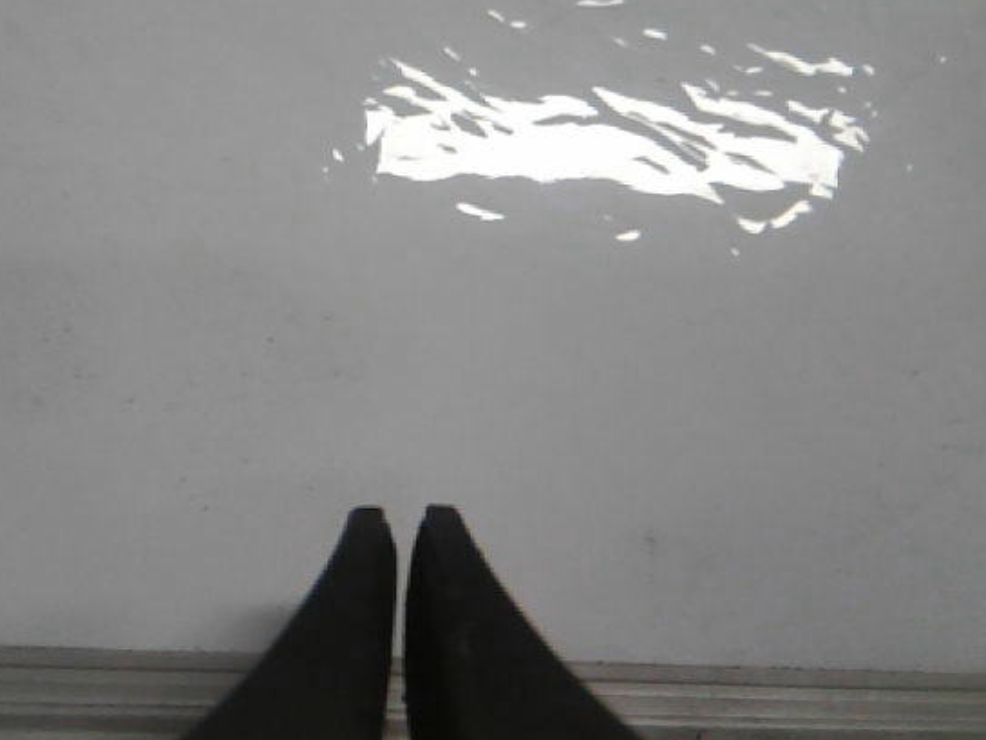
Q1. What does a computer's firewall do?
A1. It monitors network traffic and blocks connections that its rules don't allow.

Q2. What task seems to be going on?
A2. No clear task is visible, as the gripper is just facing a mostly empty glossy surface.

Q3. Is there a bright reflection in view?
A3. Yes, a bright white reflection shows on the glossy surface.

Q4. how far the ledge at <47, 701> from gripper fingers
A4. Approximately 2.4 inches.

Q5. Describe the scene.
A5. A glossy, light grey surface fills most of the view, with a rippled patch of glare near the top and some faint smudges. A ridged metallic-looking strip runs along the bottom. Two dark, tapered gripper fingers reach up from the bottom edge, close together and holding nothing visible.

